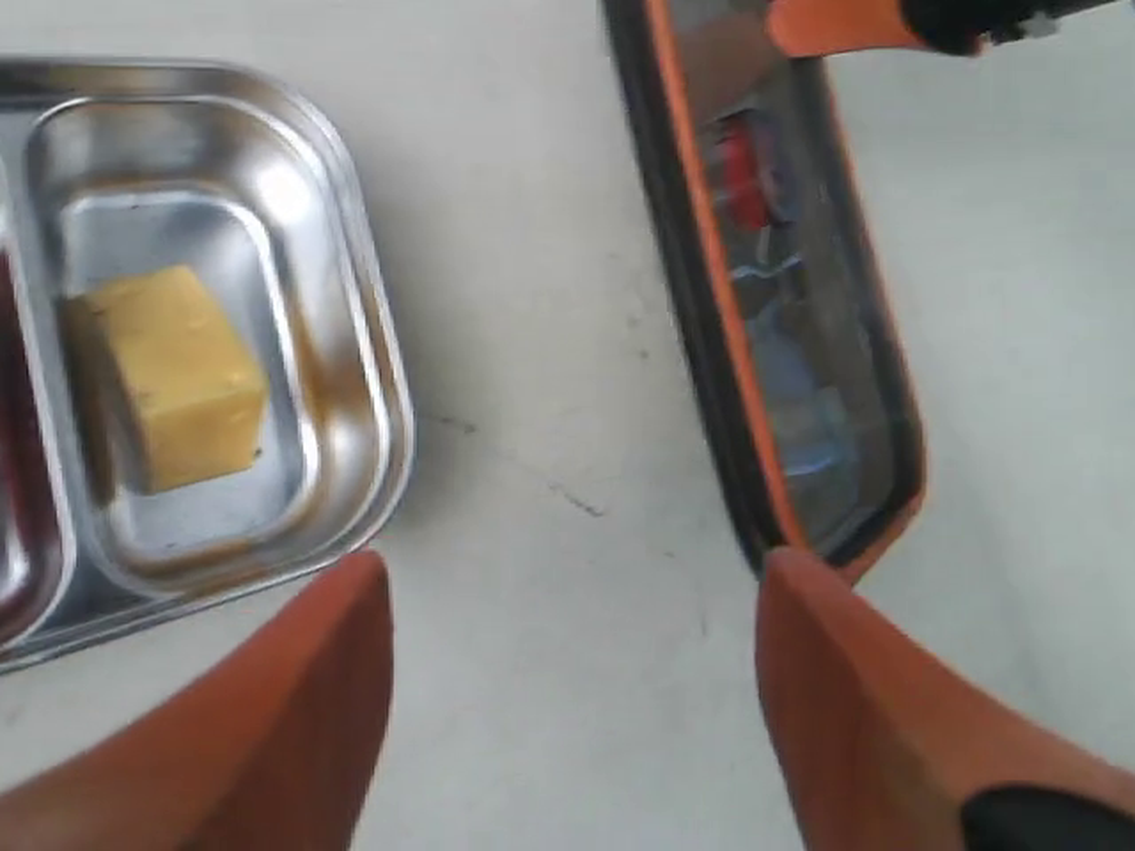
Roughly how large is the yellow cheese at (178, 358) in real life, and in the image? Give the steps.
Physical span ≈ 6.9 cm
Edges: (148, 276), (222, 474)
Span in pixels = √((222 − 148)² + (474 − 276)²) = 211 px
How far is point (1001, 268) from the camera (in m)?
0.530
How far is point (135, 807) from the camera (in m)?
0.063
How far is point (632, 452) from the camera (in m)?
0.380
